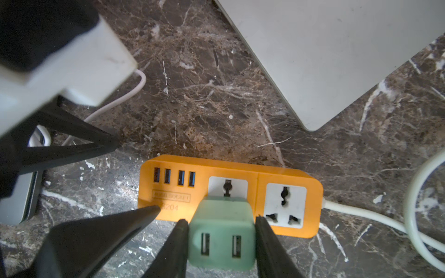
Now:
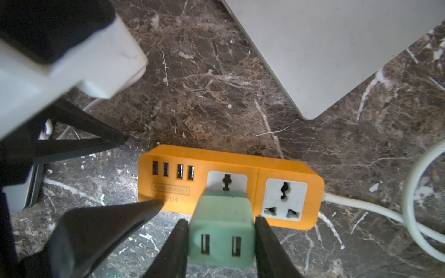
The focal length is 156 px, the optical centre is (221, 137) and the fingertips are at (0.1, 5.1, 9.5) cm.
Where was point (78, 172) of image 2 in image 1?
[77, 183]
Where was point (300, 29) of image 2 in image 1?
[302, 39]
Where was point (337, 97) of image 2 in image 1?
[341, 108]
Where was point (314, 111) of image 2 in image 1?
[317, 122]
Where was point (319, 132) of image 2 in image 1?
[322, 143]
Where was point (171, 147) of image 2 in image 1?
[172, 156]
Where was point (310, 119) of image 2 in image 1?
[313, 130]
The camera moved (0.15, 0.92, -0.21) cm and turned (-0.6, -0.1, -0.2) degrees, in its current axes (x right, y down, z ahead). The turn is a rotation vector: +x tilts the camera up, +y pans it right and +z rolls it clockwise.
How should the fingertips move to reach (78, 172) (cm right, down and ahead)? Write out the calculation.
Match in image 1: (77, 183)
Lens distortion: small
With the camera's turn undone = (77, 183) rotated by (0.6, 0.1, 0.2) degrees = (78, 181)
Disparity in y = 181 - 172 = 9 px, too small to triangulate
Depth by eye ≈ 17.4 cm
Right of the camera ≈ -16.0 cm
Down from the camera ≈ 3.6 cm
From the fingertips = (right, down, depth) - fingertips = (-16.0, 3.6, 17.4) - (0.1, 5.1, 9.5) = (-16.1, -1.5, 7.9) cm
Between the fingers? no
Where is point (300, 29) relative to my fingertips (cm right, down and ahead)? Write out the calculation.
Match in image 1: (302, 39)
Lens distortion: small
With the camera's turn undone = (302, 39) rotated by (0.6, 0.1, 0.2) degrees = (303, 37)
Disparity in y = 37 - 29 = 8 px, too small to triangulate
Depth by eye ≈ 14.8 cm
Right of the camera ≈ 7.5 cm
Down from the camera ≈ -9.6 cm
From the fingertips = (right, down, depth) - fingertips = (7.5, -9.6, 14.8) - (0.1, 5.1, 9.5) = (7.4, -14.7, 5.3) cm
Between the fingers? no
